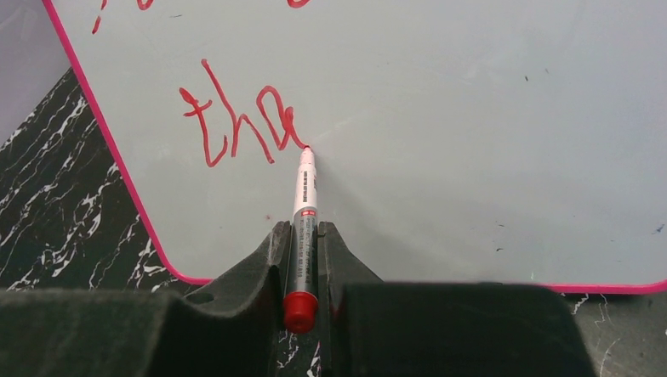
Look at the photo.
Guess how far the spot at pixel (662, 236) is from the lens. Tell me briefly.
The camera is separated from the spot at pixel (662, 236) by 7.7in.
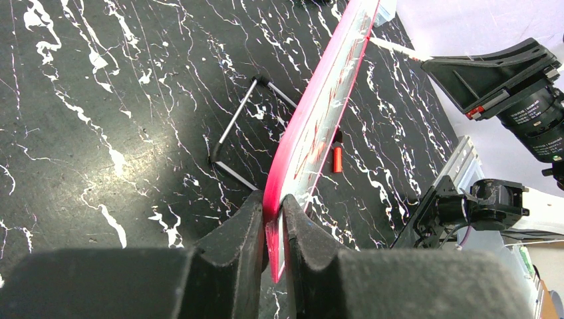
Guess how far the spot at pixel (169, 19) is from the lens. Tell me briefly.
The camera is separated from the spot at pixel (169, 19) by 14.0in.
